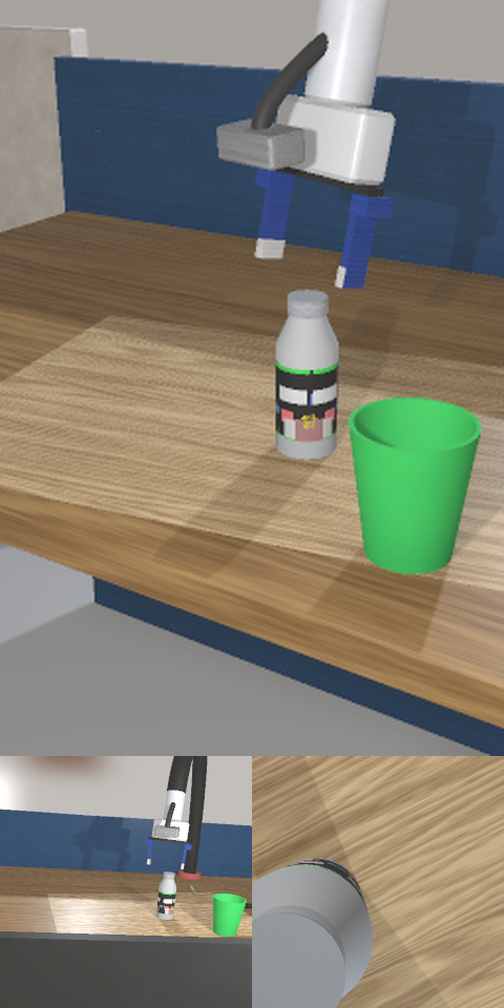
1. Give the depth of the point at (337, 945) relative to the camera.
Close to 10 cm.
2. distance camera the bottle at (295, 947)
The bottle at (295, 947) sits about 10 cm away.
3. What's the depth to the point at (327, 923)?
That's 11 cm.
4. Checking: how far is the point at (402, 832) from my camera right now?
The point at (402, 832) sits about 23 cm away.
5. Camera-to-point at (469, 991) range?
24 cm or so.
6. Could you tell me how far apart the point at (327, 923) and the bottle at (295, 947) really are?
Around 1 cm, point to point.
